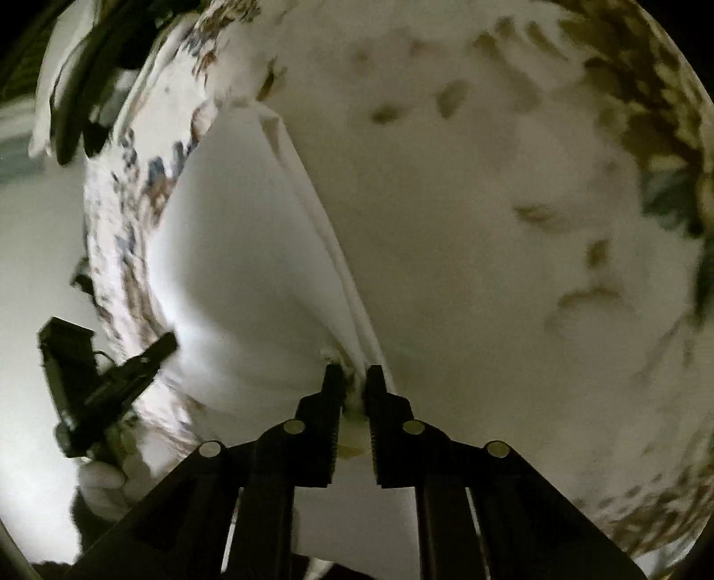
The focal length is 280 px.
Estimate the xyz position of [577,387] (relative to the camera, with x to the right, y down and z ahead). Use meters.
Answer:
(0.105, 0.038, 0.092)

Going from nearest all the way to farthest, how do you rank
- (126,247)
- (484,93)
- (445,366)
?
(484,93), (445,366), (126,247)

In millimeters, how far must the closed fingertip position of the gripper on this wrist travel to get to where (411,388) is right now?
32

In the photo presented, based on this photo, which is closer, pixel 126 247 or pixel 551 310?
pixel 551 310

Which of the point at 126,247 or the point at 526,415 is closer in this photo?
the point at 526,415

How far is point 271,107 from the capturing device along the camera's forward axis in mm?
138

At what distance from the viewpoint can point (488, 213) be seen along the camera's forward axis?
98mm

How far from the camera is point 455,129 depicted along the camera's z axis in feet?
0.308

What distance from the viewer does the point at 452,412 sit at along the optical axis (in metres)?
0.128

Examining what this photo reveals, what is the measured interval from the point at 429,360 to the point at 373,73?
0.486ft

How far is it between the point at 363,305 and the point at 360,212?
0.150 feet

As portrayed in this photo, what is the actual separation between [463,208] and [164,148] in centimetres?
32.3

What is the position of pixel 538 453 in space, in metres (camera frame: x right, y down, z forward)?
(0.100, 0.079, 0.106)

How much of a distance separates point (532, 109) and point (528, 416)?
0.140m

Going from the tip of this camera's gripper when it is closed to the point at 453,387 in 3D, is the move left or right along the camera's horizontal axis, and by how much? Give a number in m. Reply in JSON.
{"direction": "right", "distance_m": 0.049}

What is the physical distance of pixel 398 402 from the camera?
9.1cm

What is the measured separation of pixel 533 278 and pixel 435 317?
48 mm

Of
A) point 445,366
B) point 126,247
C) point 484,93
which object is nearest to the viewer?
point 484,93

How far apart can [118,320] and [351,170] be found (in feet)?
2.187

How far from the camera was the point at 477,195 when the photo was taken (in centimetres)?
9.8

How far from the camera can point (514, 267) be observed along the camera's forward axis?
0.098 metres

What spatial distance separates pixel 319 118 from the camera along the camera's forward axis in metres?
0.124

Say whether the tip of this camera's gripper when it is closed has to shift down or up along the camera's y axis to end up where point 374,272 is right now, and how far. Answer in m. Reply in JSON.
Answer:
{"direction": "up", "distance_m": 0.052}

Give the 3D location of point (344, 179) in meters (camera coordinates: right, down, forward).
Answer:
(-0.003, -0.062, 0.127)

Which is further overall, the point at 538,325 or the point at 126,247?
the point at 126,247

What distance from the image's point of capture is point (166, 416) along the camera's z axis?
42.6 centimetres

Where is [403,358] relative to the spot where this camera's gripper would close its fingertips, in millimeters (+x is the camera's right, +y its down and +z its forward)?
(25, -10, 5)
